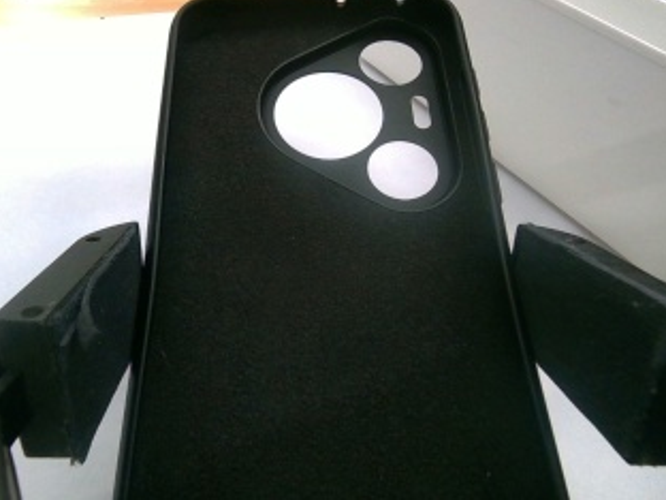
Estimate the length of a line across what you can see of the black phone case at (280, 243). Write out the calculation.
Real size ≈ 7.0 cm
Opposite edges: (149, 243), (506, 245)
Apparent size = √((506 − 149)² + (245 − 243)²) = 357 px
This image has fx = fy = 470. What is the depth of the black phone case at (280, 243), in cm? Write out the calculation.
Depth = focal length × real size / apparent size = 470 × 7.0 / 357 = 9.2 cm
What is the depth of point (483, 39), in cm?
26.9
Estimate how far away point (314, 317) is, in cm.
8.9
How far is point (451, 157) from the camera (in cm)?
9.6
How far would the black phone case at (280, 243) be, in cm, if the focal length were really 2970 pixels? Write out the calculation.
Depth = focal length × real size / apparent size = 2970 × 7.0 / 357 = 58.2 cm
